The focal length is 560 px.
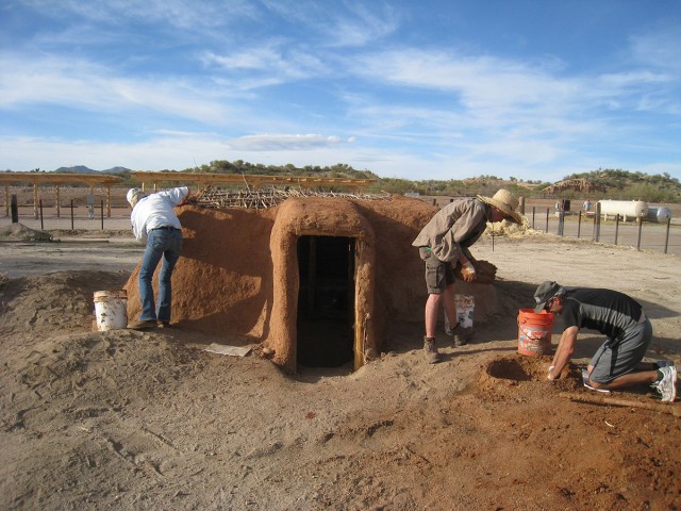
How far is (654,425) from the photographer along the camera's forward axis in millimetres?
3744

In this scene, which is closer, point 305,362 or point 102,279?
point 305,362

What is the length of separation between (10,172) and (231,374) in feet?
72.0

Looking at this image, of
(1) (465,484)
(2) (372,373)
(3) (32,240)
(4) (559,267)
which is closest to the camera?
(1) (465,484)

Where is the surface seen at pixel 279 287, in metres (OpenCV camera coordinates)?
(-0.58, 0.31, 5.25)

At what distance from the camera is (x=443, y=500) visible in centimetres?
318

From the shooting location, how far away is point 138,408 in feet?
14.1

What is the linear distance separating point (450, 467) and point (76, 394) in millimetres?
2892

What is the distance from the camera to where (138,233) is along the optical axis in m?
5.67

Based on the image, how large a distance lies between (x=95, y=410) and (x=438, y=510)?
2662 millimetres

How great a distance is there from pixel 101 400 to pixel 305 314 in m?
3.80

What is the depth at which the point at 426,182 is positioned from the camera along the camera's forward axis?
183 ft

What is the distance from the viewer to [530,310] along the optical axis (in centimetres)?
522

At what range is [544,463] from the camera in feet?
11.2

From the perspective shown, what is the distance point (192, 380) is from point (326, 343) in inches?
98.1

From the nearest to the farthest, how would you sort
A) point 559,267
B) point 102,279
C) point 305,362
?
point 305,362 → point 102,279 → point 559,267

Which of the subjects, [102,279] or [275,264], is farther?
[102,279]

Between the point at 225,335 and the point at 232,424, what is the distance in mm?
1611

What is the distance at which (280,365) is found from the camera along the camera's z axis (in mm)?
5172

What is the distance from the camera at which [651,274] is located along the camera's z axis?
1104 centimetres

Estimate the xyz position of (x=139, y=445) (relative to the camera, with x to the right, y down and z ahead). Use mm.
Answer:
(-1378, 1305, 3814)

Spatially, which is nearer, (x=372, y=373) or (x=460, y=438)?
(x=460, y=438)

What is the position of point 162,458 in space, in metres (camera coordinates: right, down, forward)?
(-1.18, 1.35, 3.69)
